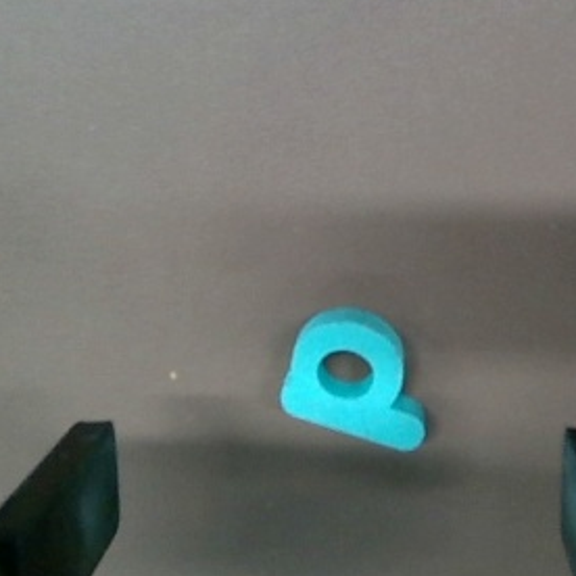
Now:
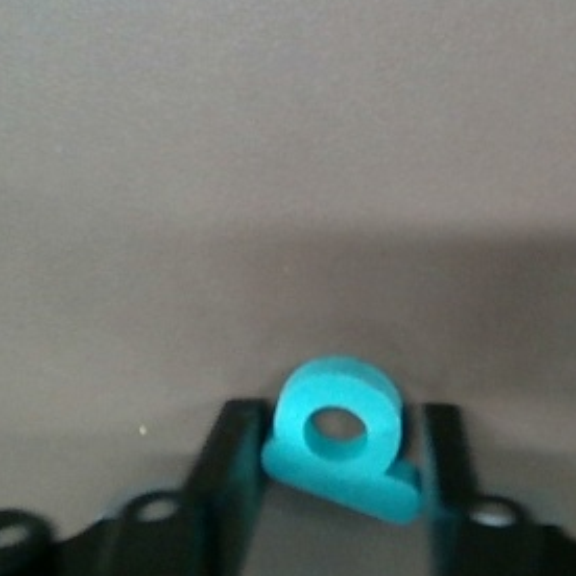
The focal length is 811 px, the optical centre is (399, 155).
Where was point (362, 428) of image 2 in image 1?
[368, 369]
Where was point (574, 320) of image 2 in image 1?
[553, 269]
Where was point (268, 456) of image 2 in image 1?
[284, 398]
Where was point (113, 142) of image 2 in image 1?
[140, 121]
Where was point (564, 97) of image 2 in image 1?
[539, 71]
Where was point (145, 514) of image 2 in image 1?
on the gripper
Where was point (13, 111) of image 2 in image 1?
[50, 96]
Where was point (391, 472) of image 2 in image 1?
[396, 406]
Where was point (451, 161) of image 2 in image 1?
[440, 131]
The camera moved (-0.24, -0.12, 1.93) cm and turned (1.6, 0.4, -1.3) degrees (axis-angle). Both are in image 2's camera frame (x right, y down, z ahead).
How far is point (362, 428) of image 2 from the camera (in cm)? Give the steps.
In image 1: (368, 369)
Lens distortion: small
With the camera's turn undone = (368, 369) rotated by (-1.6, -0.4, 1.3) degrees = (357, 393)
Disparity in y = 393 - 428 = -35 px
Pixels from centre = 393 - 155 = 238 px
Depth = (focal length · move down - pixels from centre · move ahead) / disparity = (811 · (-0.12) - 238 · 1.93) / (-35) = (-97.32 - 459.34) / (-35) = -556.66 / (-35) = 15.9 cm
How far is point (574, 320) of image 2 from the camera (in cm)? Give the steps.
In image 1: (553, 269)
Lens distortion: small
With the camera's turn undone = (553, 269) rotated by (-1.6, -0.4, 1.3) degrees = (545, 295)
Disparity in x = 545 - 574 = -29 px
Pixels from centre = 545 - 399 = 146 px
Depth = (focal length · move right - pixels from centre · move ahead) / disparity = (811 · (-0.24) - 146 · 1.93) / (-29) = (-194.64 - 281.78) / (-29) = -476.42 / (-29) = 16.4 cm
